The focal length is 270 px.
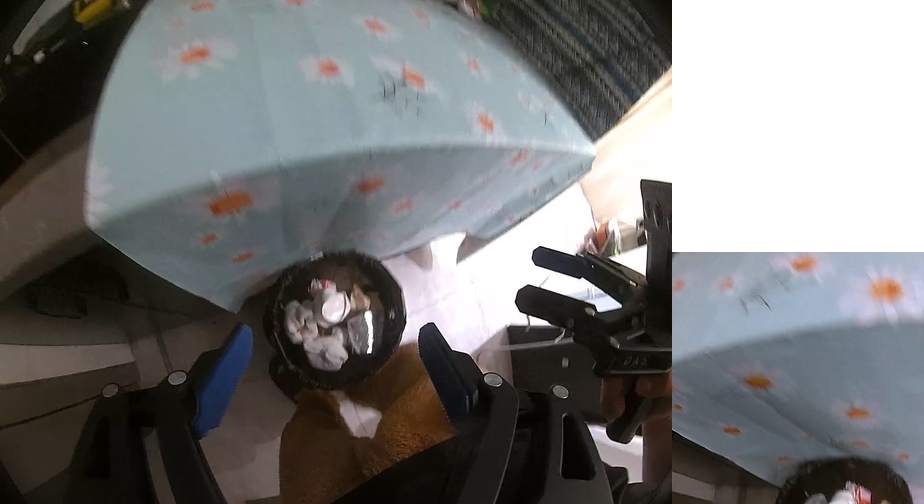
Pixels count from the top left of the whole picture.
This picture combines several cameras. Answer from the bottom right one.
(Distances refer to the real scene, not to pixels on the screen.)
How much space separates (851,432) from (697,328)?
0.655 ft

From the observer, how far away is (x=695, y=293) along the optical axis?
0.252 m

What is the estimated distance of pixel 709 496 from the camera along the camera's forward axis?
1.041 metres

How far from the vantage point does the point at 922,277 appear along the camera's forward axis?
15.1 cm

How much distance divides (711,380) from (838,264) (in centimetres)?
14.2

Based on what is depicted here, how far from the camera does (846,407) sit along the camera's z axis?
0.240 metres

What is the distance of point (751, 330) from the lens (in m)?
0.179

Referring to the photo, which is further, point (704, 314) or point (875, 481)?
point (875, 481)

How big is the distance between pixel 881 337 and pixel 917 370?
1.66 inches

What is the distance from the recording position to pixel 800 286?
185mm

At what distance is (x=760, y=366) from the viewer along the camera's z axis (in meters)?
0.199

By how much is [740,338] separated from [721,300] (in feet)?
0.211

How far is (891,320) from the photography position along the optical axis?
0.462 ft

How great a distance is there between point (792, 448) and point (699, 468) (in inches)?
29.69

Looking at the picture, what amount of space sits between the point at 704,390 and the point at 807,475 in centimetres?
28.2

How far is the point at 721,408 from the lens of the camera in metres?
0.280

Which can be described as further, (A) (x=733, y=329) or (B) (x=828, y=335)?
(A) (x=733, y=329)

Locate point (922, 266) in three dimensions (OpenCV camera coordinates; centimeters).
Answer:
(8.2, -8.3, 15.7)

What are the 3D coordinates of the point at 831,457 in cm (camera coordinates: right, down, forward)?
(5.5, 13.2, 42.4)

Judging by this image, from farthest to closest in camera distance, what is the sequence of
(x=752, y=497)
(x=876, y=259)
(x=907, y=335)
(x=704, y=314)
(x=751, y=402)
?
1. (x=752, y=497)
2. (x=751, y=402)
3. (x=704, y=314)
4. (x=876, y=259)
5. (x=907, y=335)

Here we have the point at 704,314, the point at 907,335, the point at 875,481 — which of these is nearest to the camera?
the point at 907,335

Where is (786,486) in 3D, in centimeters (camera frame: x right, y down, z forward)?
(-2.0, 18.8, 43.4)

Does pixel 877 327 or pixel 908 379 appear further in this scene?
pixel 908 379
